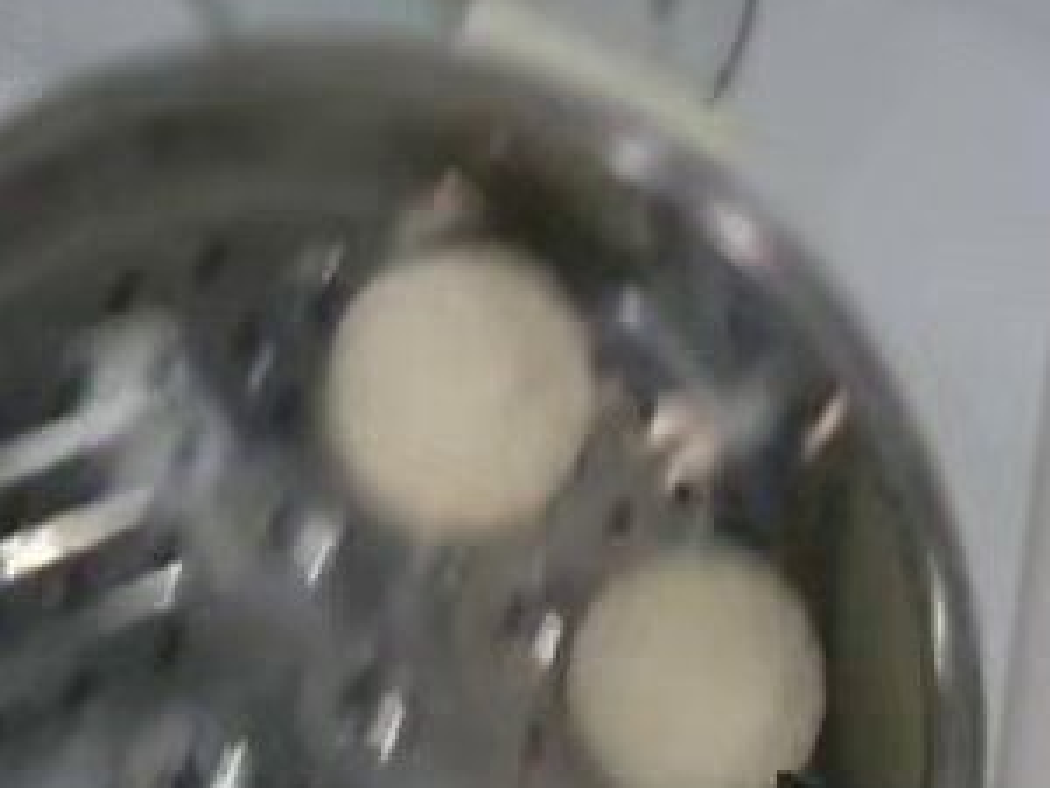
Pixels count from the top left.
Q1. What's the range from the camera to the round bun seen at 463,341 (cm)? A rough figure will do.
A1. 31 centimetres.

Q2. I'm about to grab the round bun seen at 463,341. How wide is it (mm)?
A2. Around 73 millimetres across.

